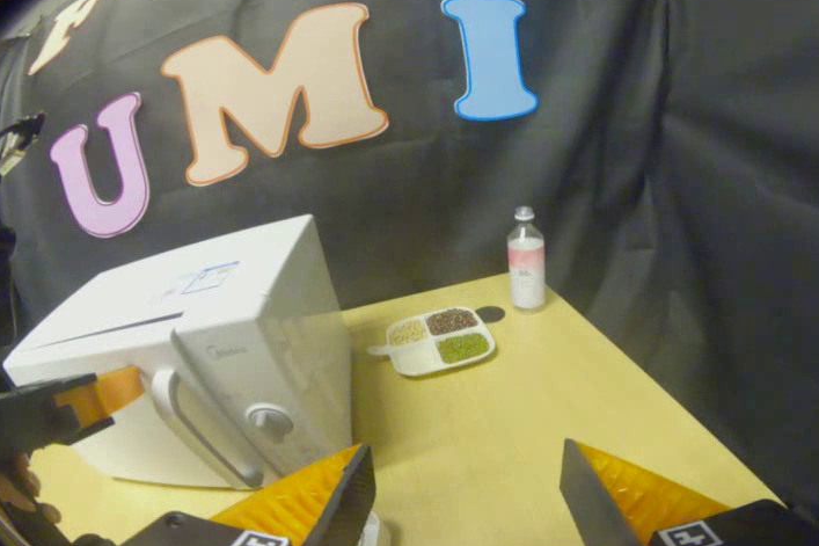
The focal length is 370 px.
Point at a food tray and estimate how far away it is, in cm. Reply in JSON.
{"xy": [419, 336], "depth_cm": 58.4}
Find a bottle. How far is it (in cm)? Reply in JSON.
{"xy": [528, 246], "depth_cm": 56.0}
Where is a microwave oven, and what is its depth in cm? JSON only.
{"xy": [213, 315], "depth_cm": 23.4}
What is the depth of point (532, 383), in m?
0.464
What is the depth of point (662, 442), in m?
0.333
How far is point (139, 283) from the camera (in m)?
0.335
